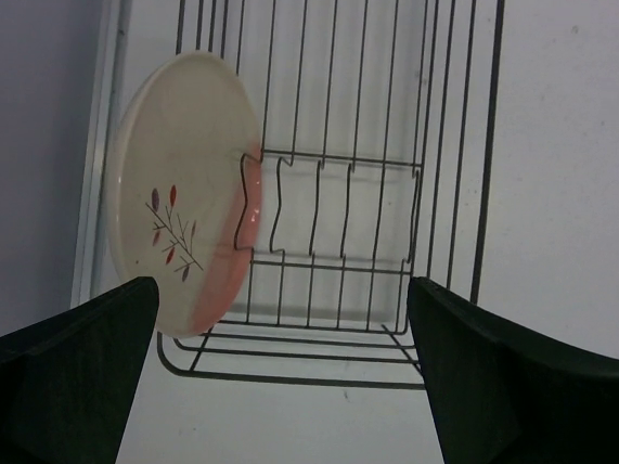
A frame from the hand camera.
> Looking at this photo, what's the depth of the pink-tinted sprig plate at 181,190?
11.0 inches from the camera.
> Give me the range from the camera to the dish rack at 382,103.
Approximately 17.2 inches.
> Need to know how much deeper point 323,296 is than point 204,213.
Just about 4.8 inches.
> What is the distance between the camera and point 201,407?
About 16.9 inches.
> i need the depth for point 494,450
It's roughly 3.3 inches from the lens.
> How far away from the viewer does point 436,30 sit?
I'd say 17.3 inches.
